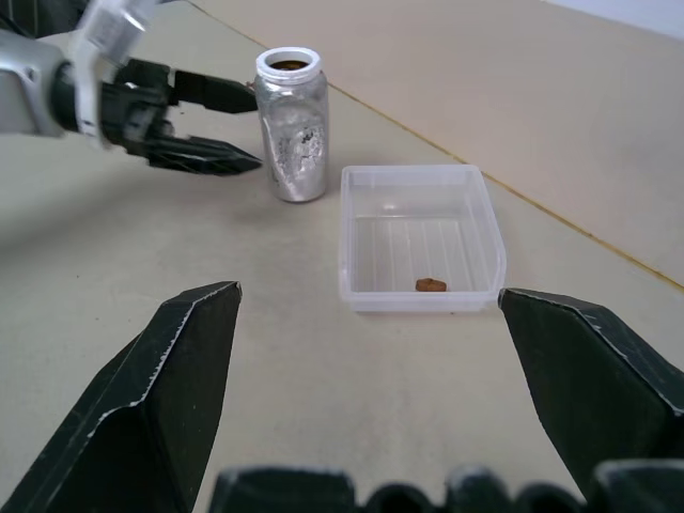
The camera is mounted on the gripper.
| front-most of the point at [210, 310], the point at [302, 106] | point at [210, 310] |
| front-most of the point at [382, 309], the point at [557, 389] | point at [557, 389] |
| depth of the point at [545, 207] (centimetres) | 33 |
